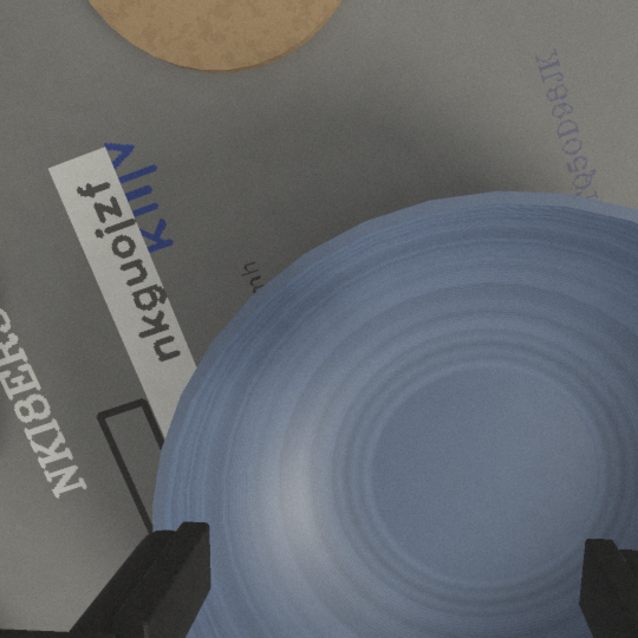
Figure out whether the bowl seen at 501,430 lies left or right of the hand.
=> Right
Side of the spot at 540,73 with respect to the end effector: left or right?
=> Right
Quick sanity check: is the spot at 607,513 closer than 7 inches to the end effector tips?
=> Yes
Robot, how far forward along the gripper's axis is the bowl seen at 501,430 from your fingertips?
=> About 7.9 centimetres
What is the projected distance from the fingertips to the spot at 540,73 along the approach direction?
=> About 8.4 centimetres
